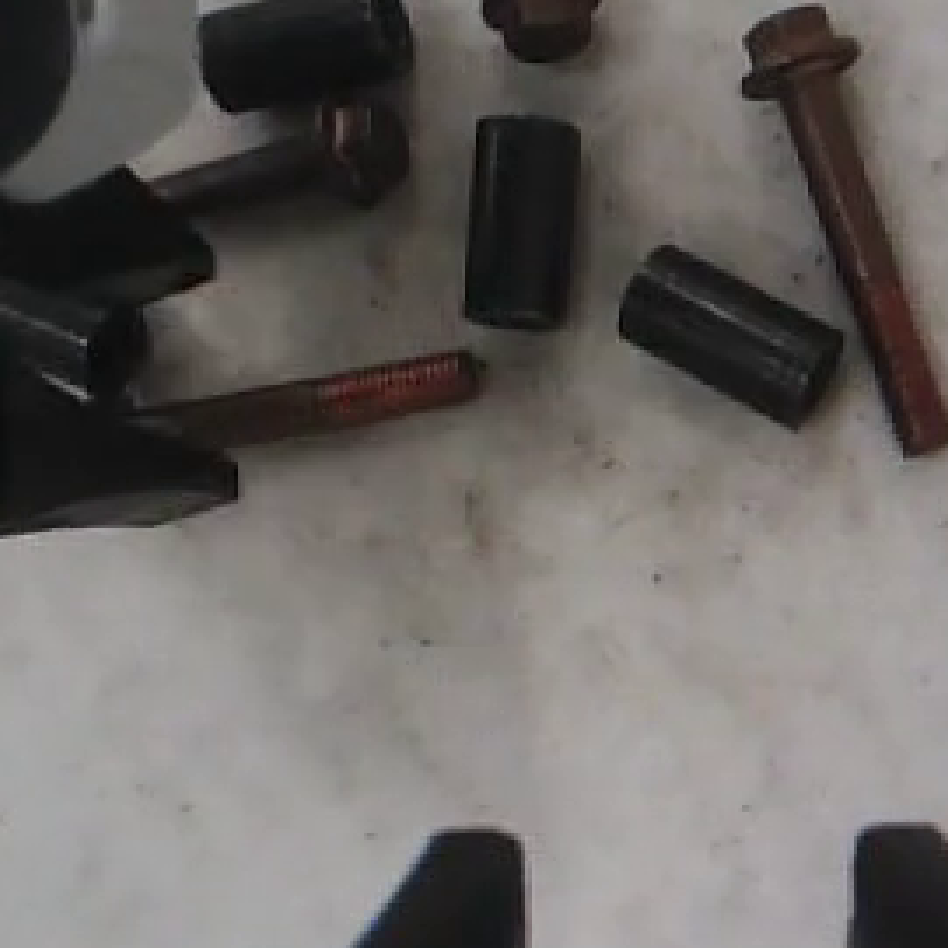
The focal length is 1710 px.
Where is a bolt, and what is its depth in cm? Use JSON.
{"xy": [841, 222], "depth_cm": 27.8}
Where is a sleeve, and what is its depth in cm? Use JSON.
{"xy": [729, 334], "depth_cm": 27.6}
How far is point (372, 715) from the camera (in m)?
0.301
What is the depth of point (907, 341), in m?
0.276
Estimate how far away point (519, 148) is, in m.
0.286
